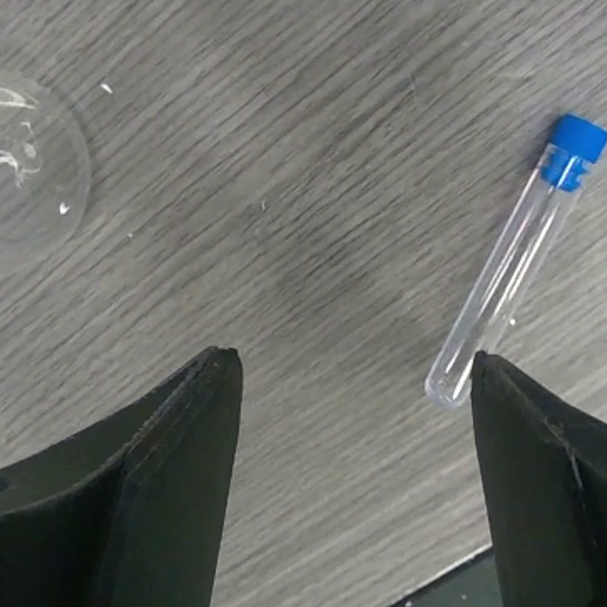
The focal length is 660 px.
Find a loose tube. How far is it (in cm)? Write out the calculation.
Location: (514, 268)
Edges: (440, 405), (587, 122)
Span in the image = √((587 - 440)² + (405 - 122)²) = 319 px
Real span ≈ 8.6 cm
Depth = focal length × real span / span in the image = 660 × 8.6 / 319 = 17.8 cm
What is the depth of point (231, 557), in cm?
20.6
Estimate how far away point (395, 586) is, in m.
0.21
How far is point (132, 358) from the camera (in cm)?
18.8
